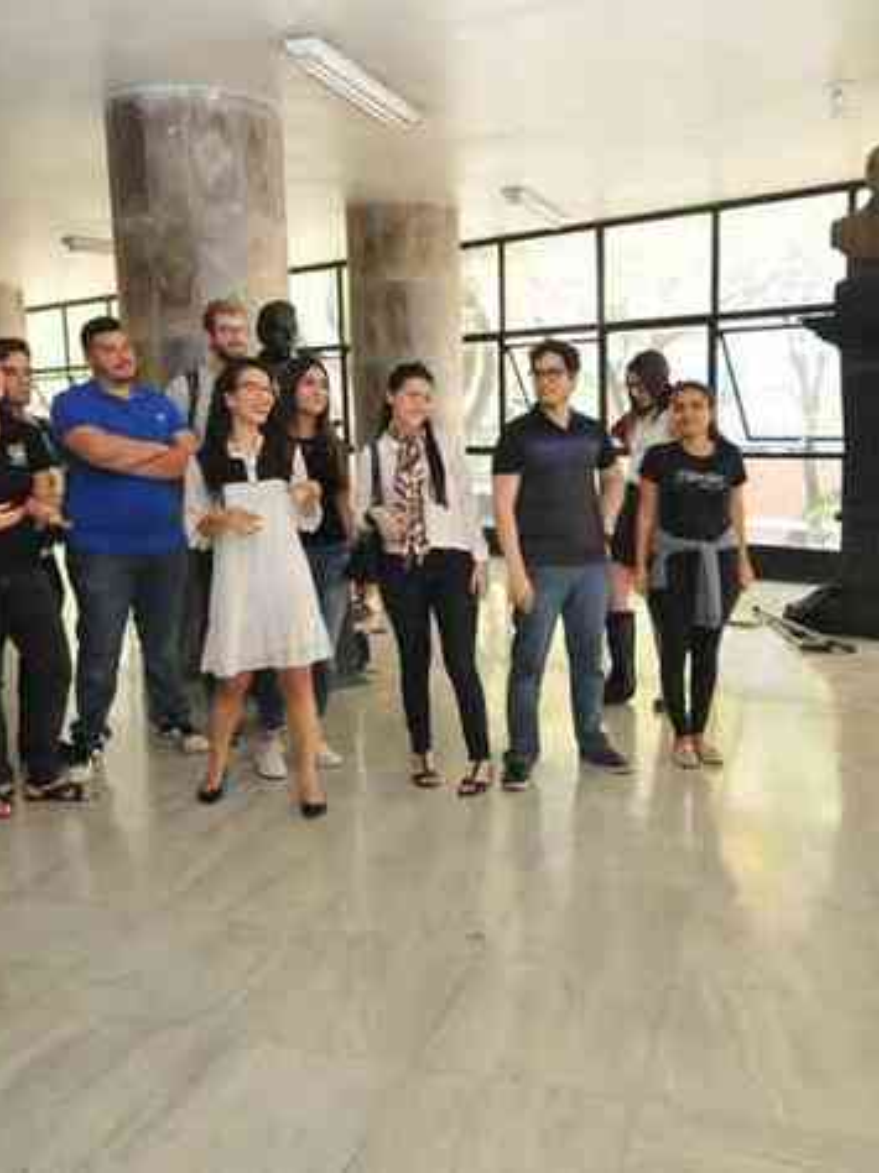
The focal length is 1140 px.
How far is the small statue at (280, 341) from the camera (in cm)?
448.4
